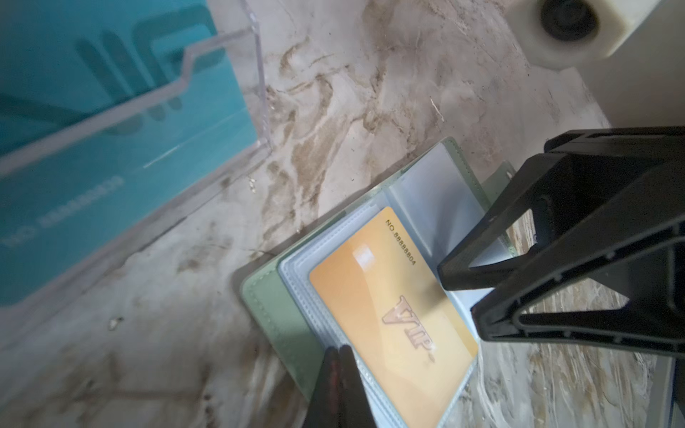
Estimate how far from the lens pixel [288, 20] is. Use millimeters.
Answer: Pixel [288, 20] is at a depth of 134mm.
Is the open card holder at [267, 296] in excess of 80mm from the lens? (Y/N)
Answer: Y
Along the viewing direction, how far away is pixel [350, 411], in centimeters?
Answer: Pixel [350, 411] is at a depth of 6.4cm.
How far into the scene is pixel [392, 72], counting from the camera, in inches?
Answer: From the lens, pixel [392, 72] is about 6.4in away.
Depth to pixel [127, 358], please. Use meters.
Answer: The range from the camera to pixel [127, 358] is 0.077m.
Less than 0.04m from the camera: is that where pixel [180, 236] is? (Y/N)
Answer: N
